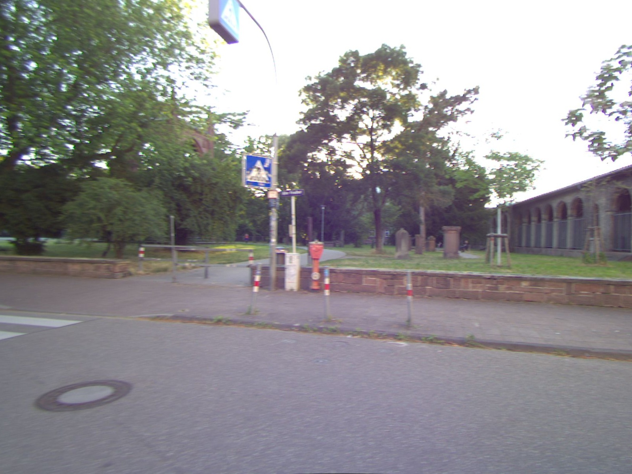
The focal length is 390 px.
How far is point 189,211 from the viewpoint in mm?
22136

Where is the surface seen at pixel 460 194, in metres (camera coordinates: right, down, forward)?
(16.40, -4.64, 43.14)

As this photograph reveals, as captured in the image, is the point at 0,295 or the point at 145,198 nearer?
the point at 0,295

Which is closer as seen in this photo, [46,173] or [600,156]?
[600,156]

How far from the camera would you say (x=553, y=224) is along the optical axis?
1364 inches

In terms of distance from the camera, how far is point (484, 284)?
8942 millimetres

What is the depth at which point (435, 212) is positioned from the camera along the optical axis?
46.3 metres

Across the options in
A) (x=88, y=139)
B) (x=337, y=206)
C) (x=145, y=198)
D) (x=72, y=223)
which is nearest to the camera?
(x=72, y=223)

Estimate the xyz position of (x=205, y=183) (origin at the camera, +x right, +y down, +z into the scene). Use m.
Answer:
(-6.30, -2.95, 22.94)

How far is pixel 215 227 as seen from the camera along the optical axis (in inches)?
953

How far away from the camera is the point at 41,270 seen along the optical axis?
12808 millimetres

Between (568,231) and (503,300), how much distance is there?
28.9 meters

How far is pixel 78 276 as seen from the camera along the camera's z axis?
11.9 metres

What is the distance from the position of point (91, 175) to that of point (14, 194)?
2633 millimetres

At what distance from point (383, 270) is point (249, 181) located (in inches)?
156

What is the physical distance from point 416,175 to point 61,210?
18.6 m

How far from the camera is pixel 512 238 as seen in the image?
4682 centimetres

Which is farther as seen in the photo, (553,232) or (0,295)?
(553,232)

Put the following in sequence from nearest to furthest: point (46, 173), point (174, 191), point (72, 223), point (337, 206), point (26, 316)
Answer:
point (26, 316) < point (72, 223) < point (46, 173) < point (174, 191) < point (337, 206)

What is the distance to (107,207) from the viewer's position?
1405 cm

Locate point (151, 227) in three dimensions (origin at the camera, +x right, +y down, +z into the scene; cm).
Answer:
(-574, -31, 1412)

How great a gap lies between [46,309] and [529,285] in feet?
34.0

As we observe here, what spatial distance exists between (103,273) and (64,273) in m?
1.20
